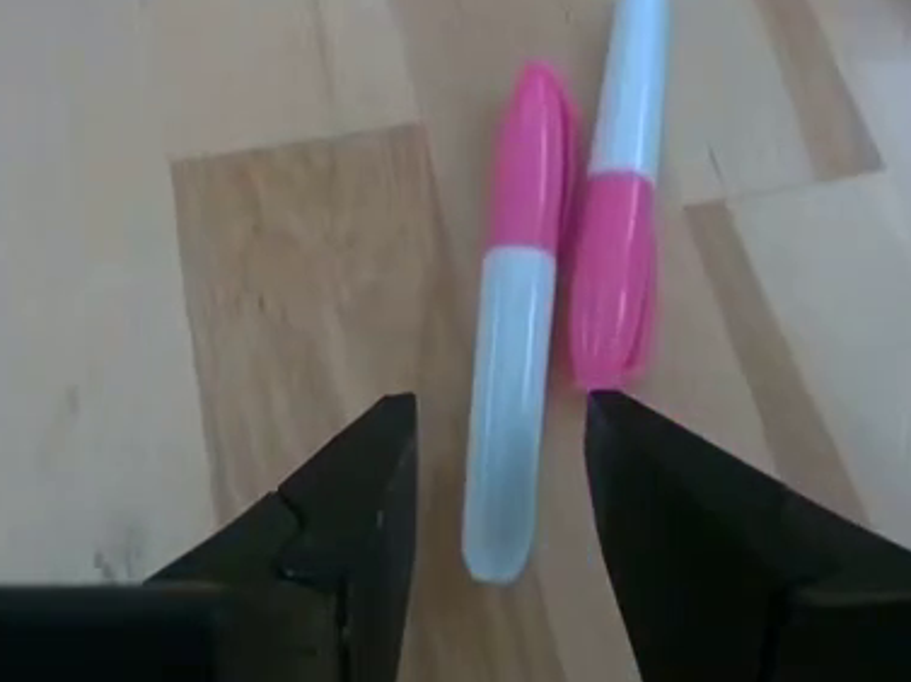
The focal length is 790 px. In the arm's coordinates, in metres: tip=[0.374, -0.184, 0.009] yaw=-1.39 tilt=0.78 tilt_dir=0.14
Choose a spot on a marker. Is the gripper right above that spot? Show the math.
Marker: at (532, 180)
Where the gripper would land: (502, 446)
Offset right in the picture ≈ 0.006 m
Offset up in the picture ≈ 0.045 m
Picture right, in the arm's axes = (cos(yaw), sin(yaw)) = (cos(-1.39), sin(-1.39)) = (0.180, -0.984)
Picture up, in the arm's axes = (-sin(yaw), cos(yaw)) = (0.984, 0.180)
Move = offset right · picture right + offset up · picture up = 0.006 · (0.180, -0.984) + 0.045 · (0.984, 0.180) = (0.045, 0.002) m
Goal = tip + move = (0.374, -0.184) + (0.045, 0.002) = (0.419, -0.182) m
Length of the move = √(0.045² + 0.002²) = 0.045 m
Lined up (within 0.02 m)? 0.045 ≥ 0.02, so no
